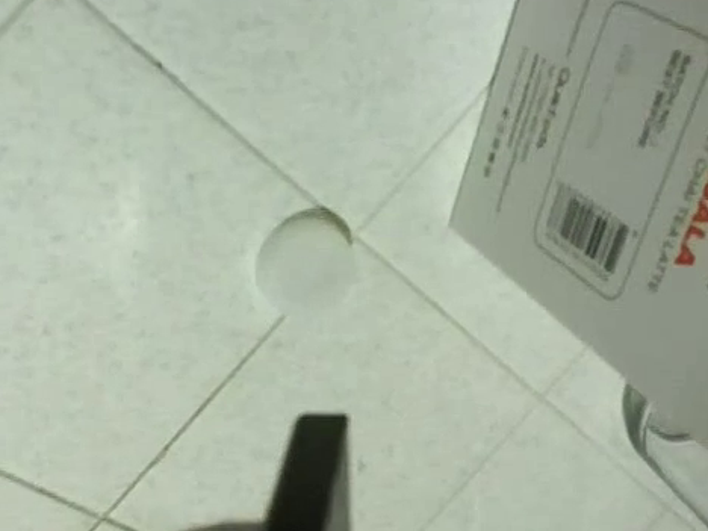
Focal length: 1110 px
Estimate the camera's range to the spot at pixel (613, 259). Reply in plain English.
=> Somewhere near 0.271 meters.
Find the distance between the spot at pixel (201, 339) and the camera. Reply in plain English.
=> Its depth is about 0.314 meters.
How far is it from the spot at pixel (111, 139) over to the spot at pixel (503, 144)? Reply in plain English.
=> approx 0.107 meters
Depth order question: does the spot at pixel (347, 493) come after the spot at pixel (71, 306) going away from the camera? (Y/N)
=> N
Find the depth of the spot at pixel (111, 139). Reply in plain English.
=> Its depth is about 0.277 meters.
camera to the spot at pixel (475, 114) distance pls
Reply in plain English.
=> It's roughly 0.322 meters from the lens.
